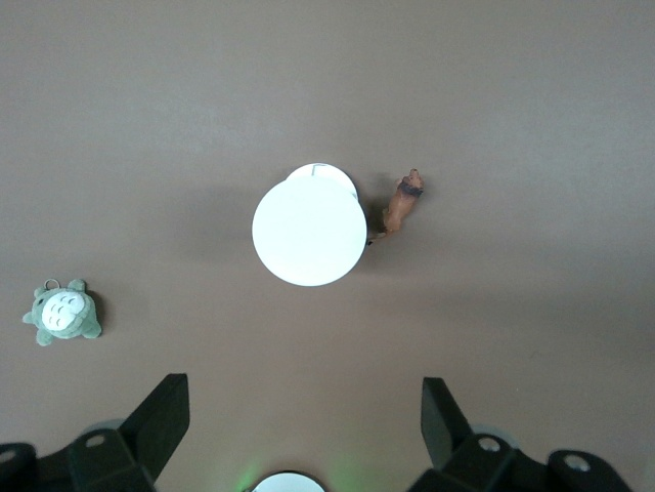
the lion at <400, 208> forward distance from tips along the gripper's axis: 40.6 centimeters.
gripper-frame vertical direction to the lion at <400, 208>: Up.
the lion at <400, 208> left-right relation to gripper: Right.
